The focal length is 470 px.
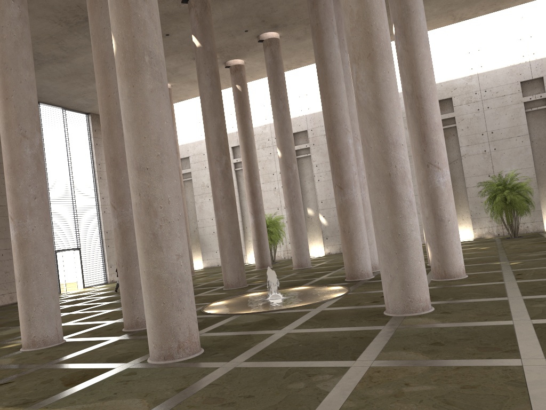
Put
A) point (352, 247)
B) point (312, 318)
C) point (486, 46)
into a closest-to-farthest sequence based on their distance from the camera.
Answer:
point (312, 318) < point (352, 247) < point (486, 46)

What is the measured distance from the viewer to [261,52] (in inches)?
909

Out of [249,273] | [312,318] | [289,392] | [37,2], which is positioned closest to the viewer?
[289,392]

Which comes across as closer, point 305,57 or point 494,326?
point 494,326

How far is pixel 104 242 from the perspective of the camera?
94.0 feet

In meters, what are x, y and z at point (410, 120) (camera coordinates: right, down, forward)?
(3.51, -2.16, 12.09)

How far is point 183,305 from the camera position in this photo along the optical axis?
24.0ft

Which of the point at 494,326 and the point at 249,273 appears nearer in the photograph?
the point at 494,326

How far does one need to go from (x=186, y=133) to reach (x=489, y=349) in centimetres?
2751

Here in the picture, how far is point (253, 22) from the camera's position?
19.7 m

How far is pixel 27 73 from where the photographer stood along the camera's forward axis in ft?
33.7

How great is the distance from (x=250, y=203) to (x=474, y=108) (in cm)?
1225

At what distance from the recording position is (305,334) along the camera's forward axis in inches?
307

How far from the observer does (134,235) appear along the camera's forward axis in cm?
1057

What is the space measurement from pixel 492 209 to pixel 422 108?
12522mm

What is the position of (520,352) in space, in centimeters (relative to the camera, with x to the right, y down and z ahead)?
(284, 169, 543)

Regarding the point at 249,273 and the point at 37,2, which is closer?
the point at 37,2

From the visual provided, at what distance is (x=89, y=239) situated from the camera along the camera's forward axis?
2798 centimetres

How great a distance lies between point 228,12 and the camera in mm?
18588

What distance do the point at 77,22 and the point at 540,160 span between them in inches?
845

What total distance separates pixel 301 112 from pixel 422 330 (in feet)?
72.1

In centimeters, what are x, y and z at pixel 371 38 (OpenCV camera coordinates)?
(176, -297, 844)

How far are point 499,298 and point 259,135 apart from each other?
2171 cm
